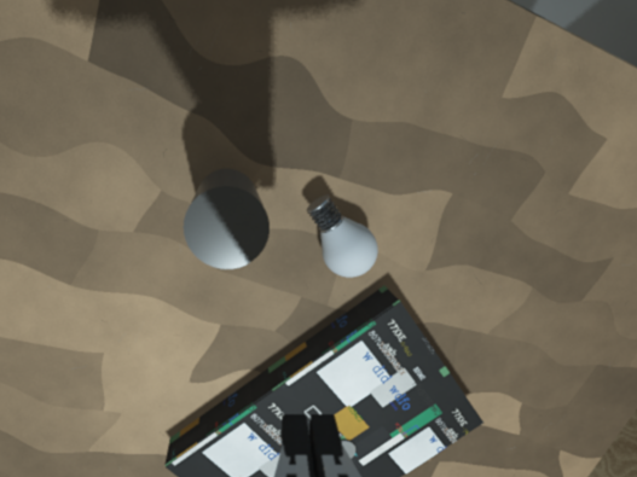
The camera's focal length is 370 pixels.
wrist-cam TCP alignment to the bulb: right: 1.1 inches, then up: 2.1 inches
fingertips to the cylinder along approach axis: 2.0 inches
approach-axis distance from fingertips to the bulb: 4.2 inches
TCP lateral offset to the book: right: 1.4 inches
